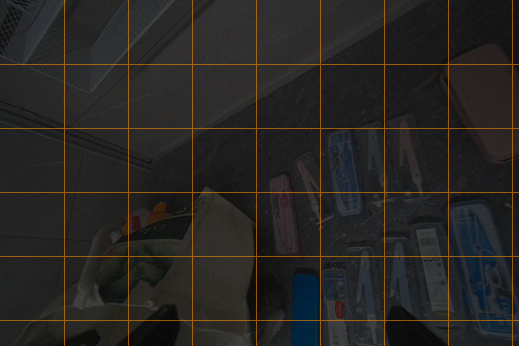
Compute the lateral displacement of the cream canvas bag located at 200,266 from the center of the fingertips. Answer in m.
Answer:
Left 0.128 metres.
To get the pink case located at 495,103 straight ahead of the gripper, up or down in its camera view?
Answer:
Up.
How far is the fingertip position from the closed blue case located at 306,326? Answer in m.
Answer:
0.335 metres.
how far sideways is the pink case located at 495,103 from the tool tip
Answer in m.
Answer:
Right 0.297 metres.
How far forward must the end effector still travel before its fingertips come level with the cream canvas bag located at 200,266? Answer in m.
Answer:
0.173 metres.
